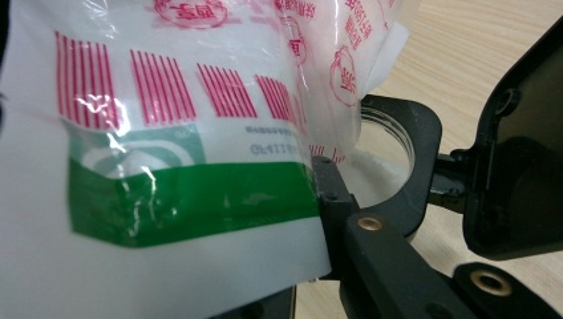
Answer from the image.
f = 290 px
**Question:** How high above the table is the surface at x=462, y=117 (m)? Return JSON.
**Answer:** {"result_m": 0.000}

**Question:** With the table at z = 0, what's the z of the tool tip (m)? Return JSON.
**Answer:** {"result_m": 0.100}

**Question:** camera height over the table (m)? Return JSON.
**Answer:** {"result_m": 0.198}

